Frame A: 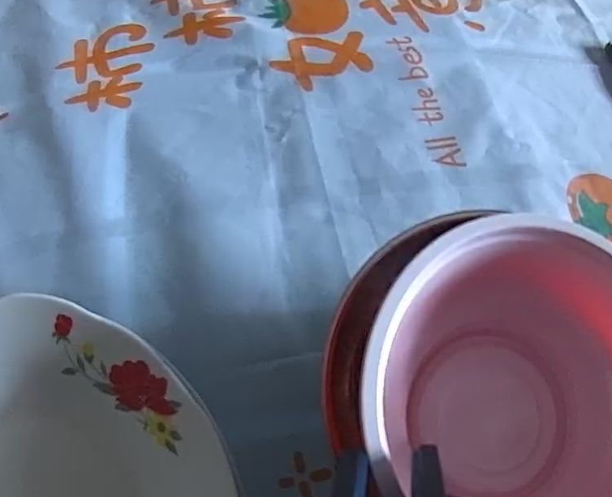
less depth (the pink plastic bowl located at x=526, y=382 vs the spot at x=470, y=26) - the pink plastic bowl located at x=526, y=382
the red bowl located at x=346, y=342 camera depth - 14.6 cm
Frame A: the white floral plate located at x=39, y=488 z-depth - 16.5 cm
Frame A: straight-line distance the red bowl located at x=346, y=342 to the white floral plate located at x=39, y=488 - 14.2 cm
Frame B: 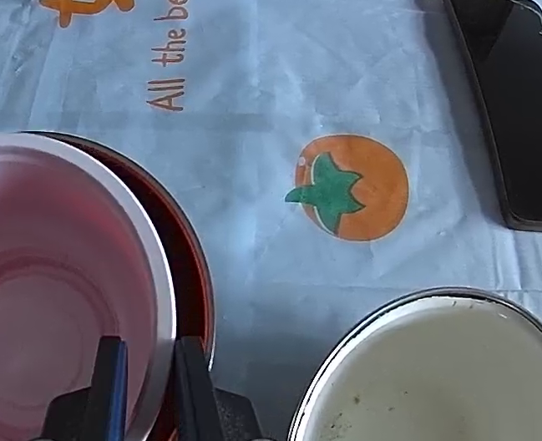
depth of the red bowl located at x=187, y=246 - 14.3 cm
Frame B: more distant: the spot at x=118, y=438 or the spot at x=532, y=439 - the spot at x=532, y=439
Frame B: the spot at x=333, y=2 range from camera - 28.1 cm
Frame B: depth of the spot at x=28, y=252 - 16.3 cm
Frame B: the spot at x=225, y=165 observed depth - 22.6 cm
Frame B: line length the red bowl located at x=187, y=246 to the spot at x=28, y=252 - 6.3 cm
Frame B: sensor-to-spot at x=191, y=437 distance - 8.5 cm
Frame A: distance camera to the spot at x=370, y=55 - 28.5 cm
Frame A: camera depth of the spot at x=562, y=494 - 14.2 cm
